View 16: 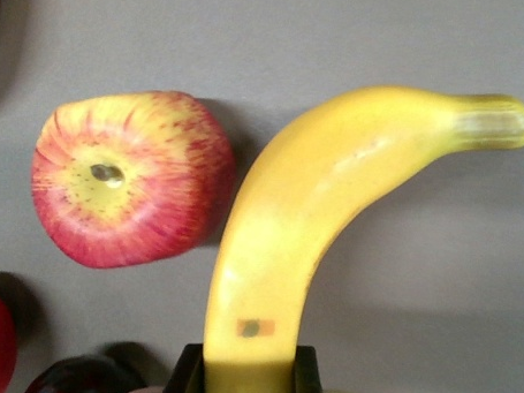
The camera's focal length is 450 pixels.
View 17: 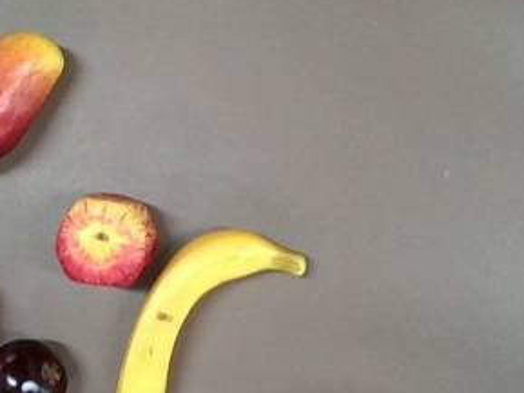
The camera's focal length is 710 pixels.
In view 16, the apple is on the left.
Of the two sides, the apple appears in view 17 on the left.
